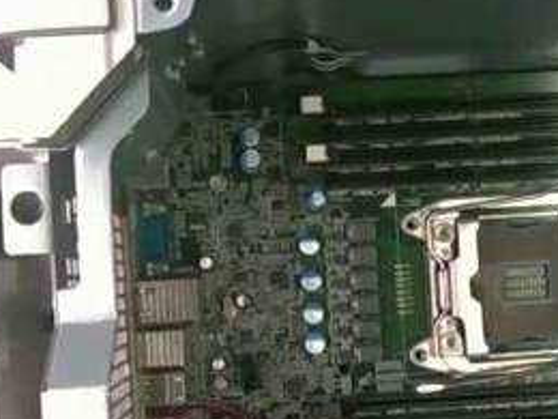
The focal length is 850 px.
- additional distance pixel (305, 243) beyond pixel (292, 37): 7 centimeters
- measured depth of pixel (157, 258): 35 centimeters
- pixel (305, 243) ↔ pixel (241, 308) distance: 4 centimeters
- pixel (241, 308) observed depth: 35 centimeters
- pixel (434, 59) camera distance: 34 centimeters
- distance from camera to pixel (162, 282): 33 centimeters
